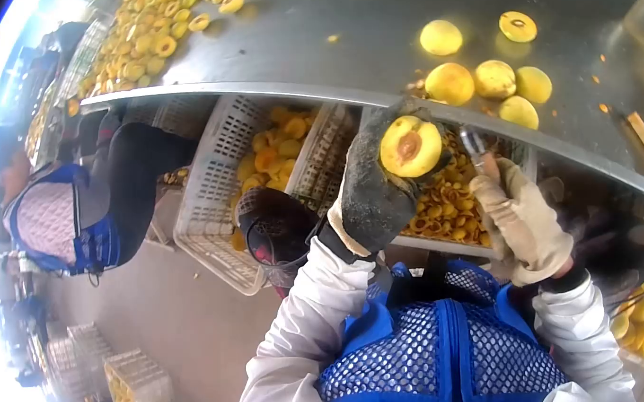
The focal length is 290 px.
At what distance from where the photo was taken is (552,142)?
0.938 ft

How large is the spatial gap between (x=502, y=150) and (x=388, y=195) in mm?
590

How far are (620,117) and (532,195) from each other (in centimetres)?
32.4

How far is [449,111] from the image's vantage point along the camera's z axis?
345 mm

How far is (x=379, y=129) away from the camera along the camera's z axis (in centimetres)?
28.0

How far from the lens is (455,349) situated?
0.626ft

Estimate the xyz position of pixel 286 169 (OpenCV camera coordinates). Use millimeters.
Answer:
(-96, -86, 778)

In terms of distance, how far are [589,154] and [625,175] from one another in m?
0.071

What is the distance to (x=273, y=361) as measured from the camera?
277mm

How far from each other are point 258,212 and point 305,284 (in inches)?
8.63

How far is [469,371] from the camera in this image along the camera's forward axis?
0.174m

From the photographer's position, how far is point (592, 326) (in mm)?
177

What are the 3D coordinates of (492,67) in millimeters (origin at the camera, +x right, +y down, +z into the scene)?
(238, -210, 347)

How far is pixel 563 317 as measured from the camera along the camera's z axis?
20.4 cm

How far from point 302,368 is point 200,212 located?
0.686m

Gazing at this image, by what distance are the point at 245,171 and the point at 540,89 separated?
0.873 m

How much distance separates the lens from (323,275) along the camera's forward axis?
11.82 inches

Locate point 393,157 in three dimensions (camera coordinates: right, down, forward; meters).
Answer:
(0.073, -0.046, 0.296)
